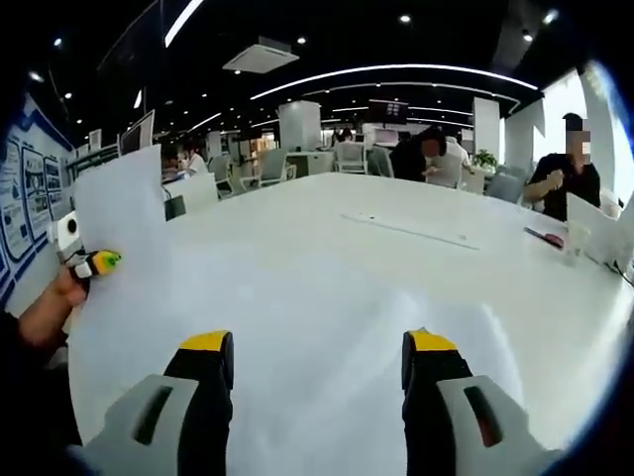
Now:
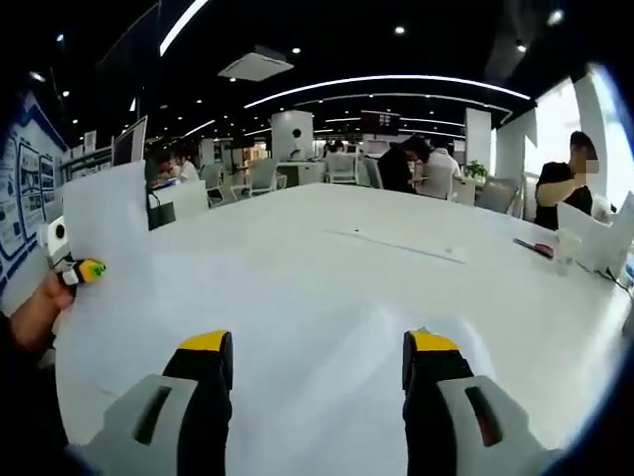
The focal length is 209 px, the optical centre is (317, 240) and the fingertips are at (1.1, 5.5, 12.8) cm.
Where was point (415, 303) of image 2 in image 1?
[433, 291]
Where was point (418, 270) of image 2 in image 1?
[436, 255]
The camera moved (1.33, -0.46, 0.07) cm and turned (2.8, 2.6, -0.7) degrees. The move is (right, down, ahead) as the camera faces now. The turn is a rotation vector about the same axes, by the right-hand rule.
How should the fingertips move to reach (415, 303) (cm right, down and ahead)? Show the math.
Same point in image 1: (433, 291)
Lens distortion: too large to triangulate
Depth by eye: about 22.2 cm
Right of the camera: about 11.7 cm
Down from the camera: about 7.6 cm
Offset = (right, down, depth) - fingertips = (11.7, 7.6, 22.2) - (1.1, 5.5, 12.8) = (10.6, 2.1, 9.4) cm
Between the fingers? no
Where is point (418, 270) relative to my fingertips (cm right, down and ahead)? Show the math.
Same point in image 1: (436, 255)
Lens distortion: too large to triangulate
Depth by eye: about 29.3 cm
Right of the camera: about 15.6 cm
Down from the camera: about 4.6 cm
Offset = (right, down, depth) - fingertips = (15.6, 4.6, 29.3) - (1.1, 5.5, 12.8) = (14.5, -0.9, 16.5) cm
Between the fingers? no
